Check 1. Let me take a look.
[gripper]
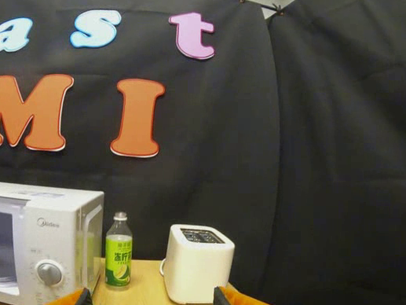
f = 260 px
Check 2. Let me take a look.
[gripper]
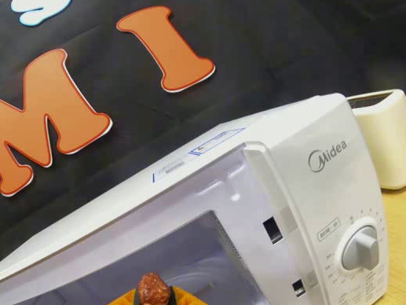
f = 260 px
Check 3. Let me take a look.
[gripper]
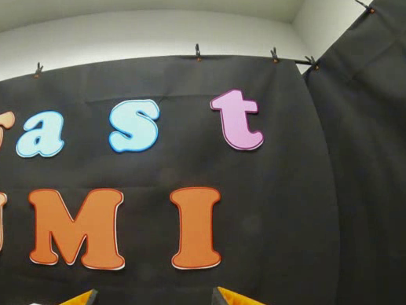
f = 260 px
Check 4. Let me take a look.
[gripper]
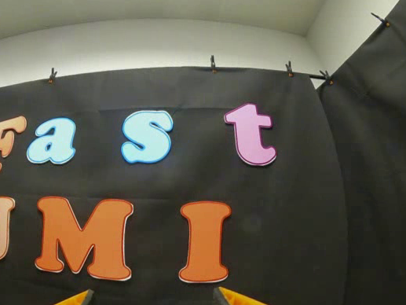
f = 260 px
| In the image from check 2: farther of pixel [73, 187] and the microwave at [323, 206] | pixel [73, 187] |
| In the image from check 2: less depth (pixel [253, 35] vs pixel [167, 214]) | pixel [167, 214] |
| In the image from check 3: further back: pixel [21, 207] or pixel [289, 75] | pixel [289, 75] |
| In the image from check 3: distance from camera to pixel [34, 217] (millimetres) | 659 |
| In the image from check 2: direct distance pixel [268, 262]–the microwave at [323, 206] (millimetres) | 63 |
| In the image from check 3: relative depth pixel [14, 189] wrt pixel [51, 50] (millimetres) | -831 |
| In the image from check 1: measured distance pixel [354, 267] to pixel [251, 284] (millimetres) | 410 |
